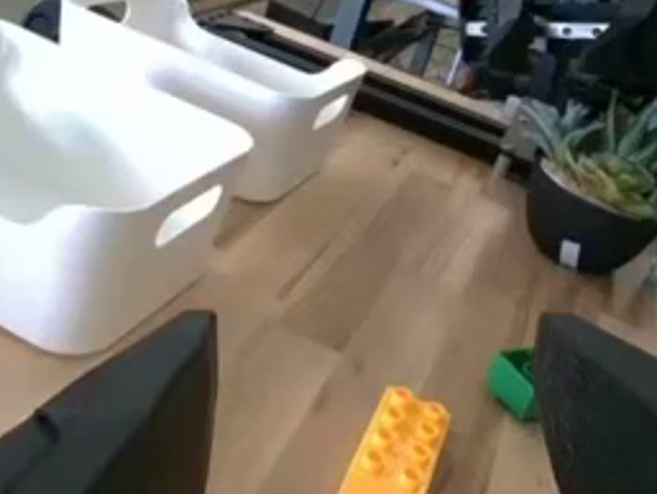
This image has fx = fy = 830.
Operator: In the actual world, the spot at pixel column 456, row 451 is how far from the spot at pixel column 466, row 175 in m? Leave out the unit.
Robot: 0.355
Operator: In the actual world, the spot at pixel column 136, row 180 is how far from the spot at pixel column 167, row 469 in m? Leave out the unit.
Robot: 0.399
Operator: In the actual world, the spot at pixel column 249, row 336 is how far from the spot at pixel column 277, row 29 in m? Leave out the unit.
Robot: 0.554
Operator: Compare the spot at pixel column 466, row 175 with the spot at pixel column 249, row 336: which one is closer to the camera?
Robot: spot at pixel column 249, row 336
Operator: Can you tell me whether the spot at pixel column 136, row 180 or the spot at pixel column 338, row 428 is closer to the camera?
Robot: spot at pixel column 338, row 428
